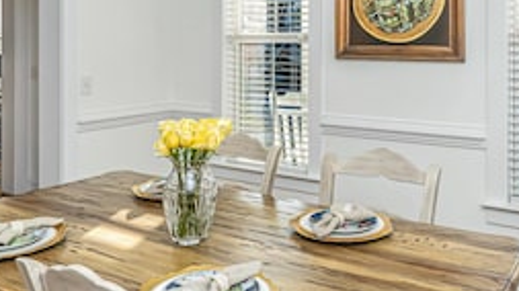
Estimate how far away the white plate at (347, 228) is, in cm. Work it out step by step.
Opposite edges: (290, 223), (392, 229)
True span ≈ 33.1 cm
Span in pixels = √((392 - 290)² + (229 - 223)²) = 102 px
Focal length ≈ 580 px
Distance from the camera = focal length × true span / span in pixels = 580 × 33.1 / 102 = 188.2 cm
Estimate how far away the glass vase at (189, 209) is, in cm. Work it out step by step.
Opposite edges: (189, 163), (189, 246)
True span ≈ 26.0 cm
Span in pixels = 246 - 163 = 83 px
Distance from the camera = focal length × true span / span in pixels = 580 × 26.0 / 83 = 181.7 cm
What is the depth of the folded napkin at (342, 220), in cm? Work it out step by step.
Opposite edges: (309, 226), (374, 213)
True span ≈ 22.2 cm
Span in pixels = √((374 - 309)² + (226 - 213)²) = 66 px
Distance from the camera = focal length × true span / span in pixels = 580 × 22.2 / 66 = 195.1 cm
